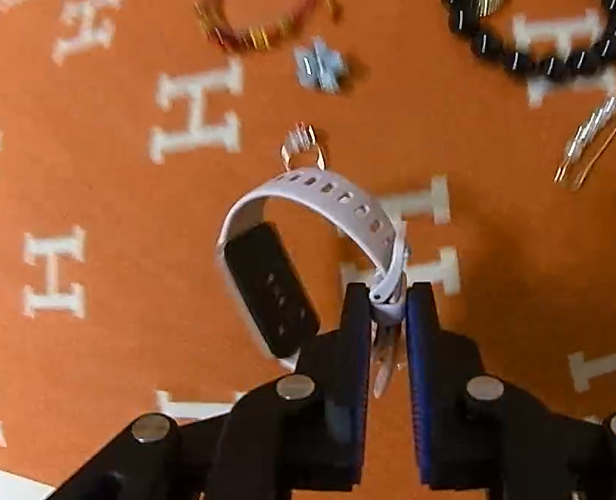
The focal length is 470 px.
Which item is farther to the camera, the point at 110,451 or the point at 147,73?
the point at 147,73

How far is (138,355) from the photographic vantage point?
0.198 meters

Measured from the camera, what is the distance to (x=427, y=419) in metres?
0.079

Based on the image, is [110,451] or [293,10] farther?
[293,10]

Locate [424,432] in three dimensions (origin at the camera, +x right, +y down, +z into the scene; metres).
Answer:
(0.020, 0.033, 0.077)

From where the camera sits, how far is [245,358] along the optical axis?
18.6cm

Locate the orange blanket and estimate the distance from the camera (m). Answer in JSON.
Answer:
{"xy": [118, 350], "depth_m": 0.200}

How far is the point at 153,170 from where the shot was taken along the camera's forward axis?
0.207 m

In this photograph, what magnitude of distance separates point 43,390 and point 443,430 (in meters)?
0.215

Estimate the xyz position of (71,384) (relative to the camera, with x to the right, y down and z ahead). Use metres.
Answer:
(-0.119, 0.070, 0.205)

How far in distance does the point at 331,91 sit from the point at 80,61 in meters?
0.154

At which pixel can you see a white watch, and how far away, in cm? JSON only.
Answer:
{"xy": [307, 244], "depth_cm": 18.5}

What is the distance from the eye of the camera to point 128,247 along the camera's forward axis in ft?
0.673

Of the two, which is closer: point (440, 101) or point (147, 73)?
point (440, 101)

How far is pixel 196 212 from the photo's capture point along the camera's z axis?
0.199 meters

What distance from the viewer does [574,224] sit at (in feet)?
0.530

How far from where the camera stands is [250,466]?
69 mm

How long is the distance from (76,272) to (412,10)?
0.670ft

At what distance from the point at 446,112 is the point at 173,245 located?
13.0cm
